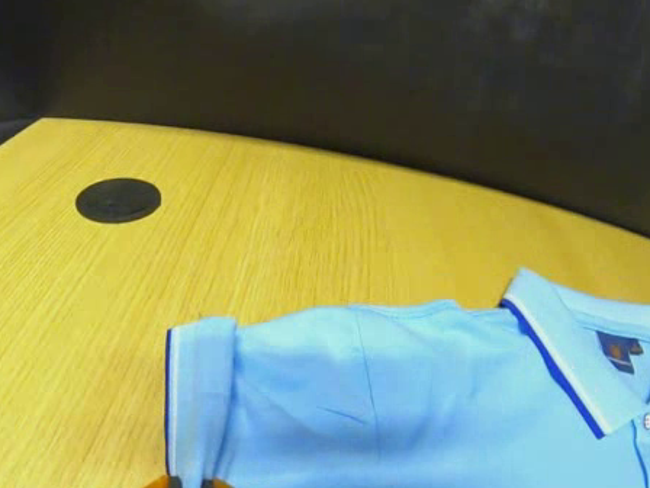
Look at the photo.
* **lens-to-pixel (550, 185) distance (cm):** 35.2
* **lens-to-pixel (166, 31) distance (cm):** 27.0
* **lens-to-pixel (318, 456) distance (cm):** 13.8
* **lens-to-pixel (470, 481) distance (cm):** 14.3
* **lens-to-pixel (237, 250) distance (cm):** 20.5
